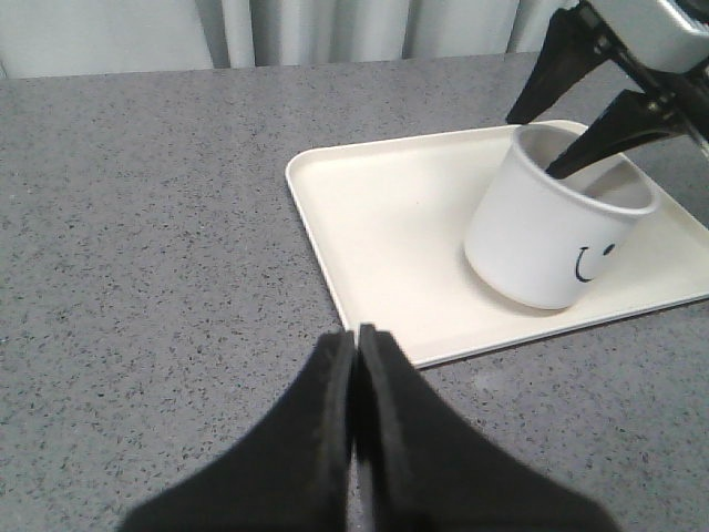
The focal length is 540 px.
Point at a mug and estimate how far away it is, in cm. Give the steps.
Pixel: (543, 235)
Endpoints: (488, 189), (616, 251)
Apparent size = √((616 - 488)² + (251 - 189)²) = 142 px
Actual size ≈ 8.2 cm
Depth = focal length · actual size / apparent size = 540 · 8.2 / 142 = 31.2 cm
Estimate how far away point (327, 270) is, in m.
0.352
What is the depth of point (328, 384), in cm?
9.3
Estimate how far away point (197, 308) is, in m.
0.339
